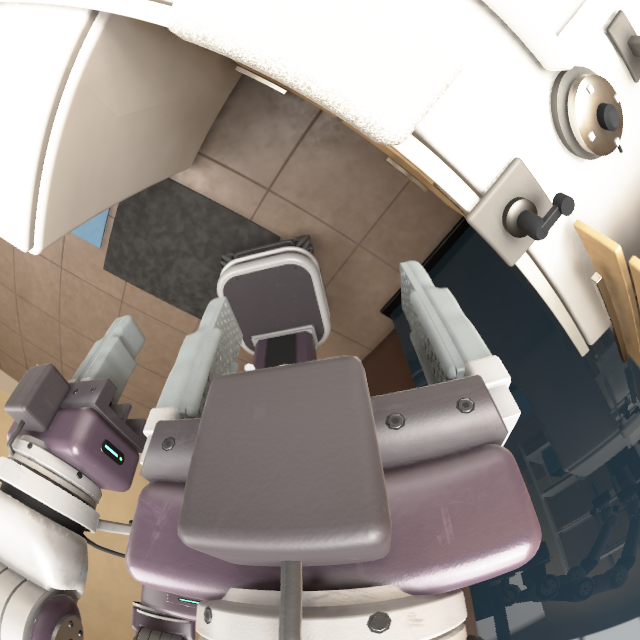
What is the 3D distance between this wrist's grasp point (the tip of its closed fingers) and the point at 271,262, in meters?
0.918

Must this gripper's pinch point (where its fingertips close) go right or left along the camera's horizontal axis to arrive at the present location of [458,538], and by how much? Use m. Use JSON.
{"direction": "right", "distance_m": 0.028}

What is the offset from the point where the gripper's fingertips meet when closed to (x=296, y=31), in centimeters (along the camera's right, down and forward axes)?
(-1.7, -22.0, 0.2)

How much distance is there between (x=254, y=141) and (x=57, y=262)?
129.0cm

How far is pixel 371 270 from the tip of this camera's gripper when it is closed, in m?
1.232

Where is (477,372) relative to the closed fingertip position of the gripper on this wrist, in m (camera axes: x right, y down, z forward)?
(0.050, 0.026, -0.077)

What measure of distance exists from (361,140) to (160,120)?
0.745 meters

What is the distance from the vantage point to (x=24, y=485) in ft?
0.250

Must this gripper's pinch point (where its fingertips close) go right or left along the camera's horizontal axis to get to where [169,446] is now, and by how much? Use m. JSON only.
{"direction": "left", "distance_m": 0.039}

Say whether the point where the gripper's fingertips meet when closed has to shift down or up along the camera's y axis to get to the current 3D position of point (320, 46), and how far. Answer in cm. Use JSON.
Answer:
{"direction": "up", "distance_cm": 20.9}

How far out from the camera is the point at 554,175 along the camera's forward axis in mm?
280

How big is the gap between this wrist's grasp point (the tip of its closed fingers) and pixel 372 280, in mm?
1257

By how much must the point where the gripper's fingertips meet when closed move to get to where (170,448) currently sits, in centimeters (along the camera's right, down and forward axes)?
(-3.9, 4.5, -8.8)

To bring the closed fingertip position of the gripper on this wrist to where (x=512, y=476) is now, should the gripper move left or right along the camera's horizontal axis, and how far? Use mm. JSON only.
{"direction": "right", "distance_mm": 42}

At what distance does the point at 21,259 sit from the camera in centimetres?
115.5

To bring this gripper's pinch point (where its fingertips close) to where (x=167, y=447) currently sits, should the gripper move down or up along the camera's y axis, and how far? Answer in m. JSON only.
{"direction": "down", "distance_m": 0.045}

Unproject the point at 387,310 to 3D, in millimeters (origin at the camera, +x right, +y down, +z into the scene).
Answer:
(333, -47, 1453)

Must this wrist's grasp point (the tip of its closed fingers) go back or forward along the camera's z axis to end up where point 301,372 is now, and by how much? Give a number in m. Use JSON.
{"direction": "back", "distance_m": 0.103}

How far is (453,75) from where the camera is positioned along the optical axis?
184 millimetres

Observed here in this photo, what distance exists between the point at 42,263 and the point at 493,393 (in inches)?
80.16
